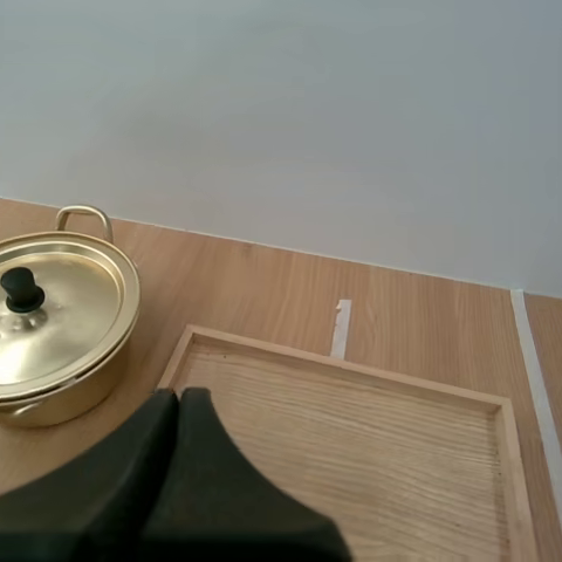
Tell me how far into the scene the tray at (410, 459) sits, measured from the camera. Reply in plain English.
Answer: In camera coordinates, the tray at (410, 459) has a depth of 0.322 m.
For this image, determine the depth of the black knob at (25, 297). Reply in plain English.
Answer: In this image, the depth of the black knob at (25, 297) is roughly 0.327 m.
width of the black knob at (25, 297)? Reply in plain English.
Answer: The black knob at (25, 297) is roughly 0.022 m across.
